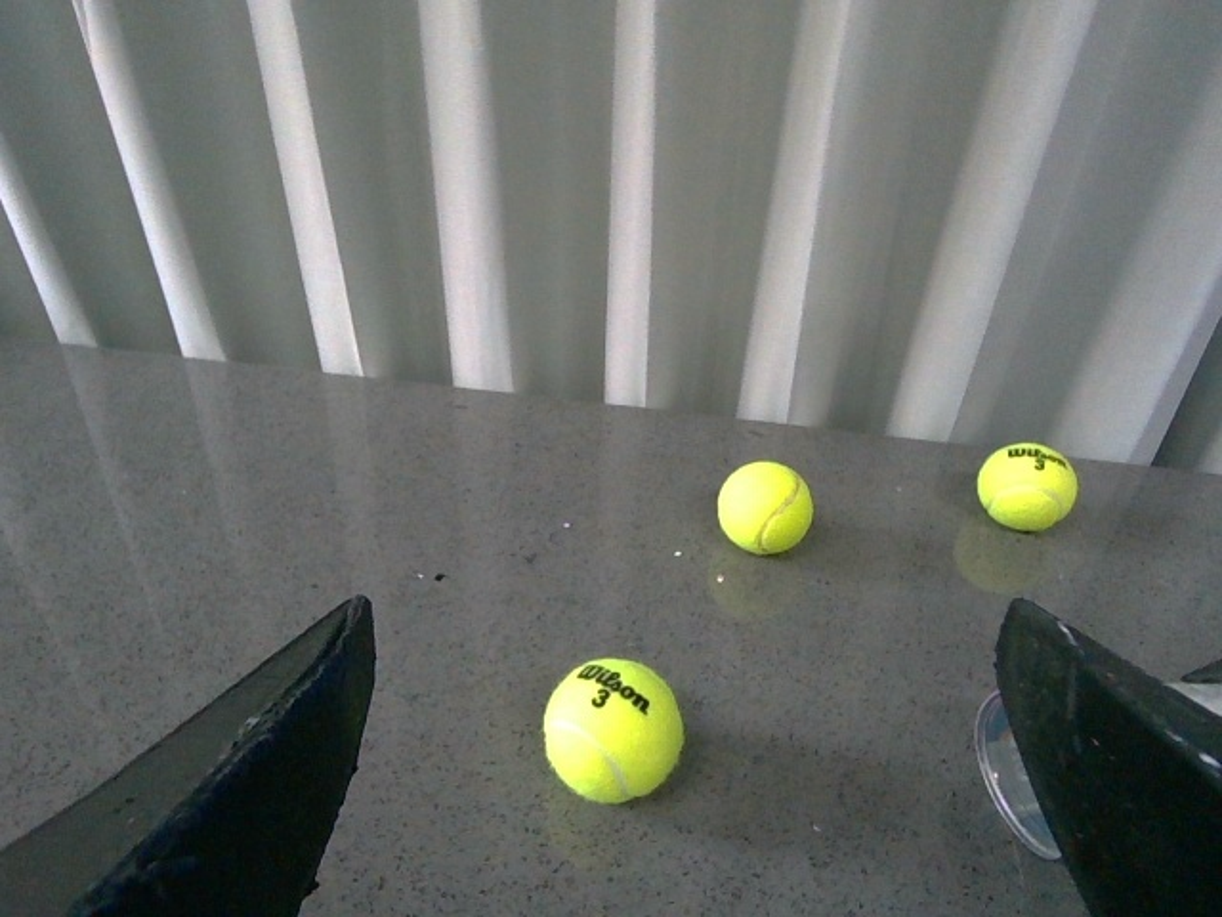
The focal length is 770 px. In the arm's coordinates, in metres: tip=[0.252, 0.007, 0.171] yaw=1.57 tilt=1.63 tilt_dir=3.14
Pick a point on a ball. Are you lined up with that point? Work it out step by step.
Ball: pixel (613, 725)
Spot straight below the gripper: below the picture
Gap right in the picture: about -0.001 m
Gap up in the picture: about 0.181 m
Picture right, in the arm's axes = (cos(yaw), sin(yaw)) = (cos(1.57), sin(1.57)) = (0.001, 1.000)
Picture up, in the arm's axes = (-sin(yaw), cos(yaw)) = (-1.000, 0.001)
Move = gap right * picture right + gap up * picture up = -0.001 * (0.001, 1.000) + 0.181 * (-1.000, 0.001) = (-0.181, -0.001) m
Target = tip + move = (0.252, 0.007) + (-0.181, -0.001) = (0.071, 0.006) m
Length of the move = sqrt((-0.181)^2 + (-0.001)^2) = 0.181 m
Lined up (within 0.02 m)? 0.181 >= 0.02, so no
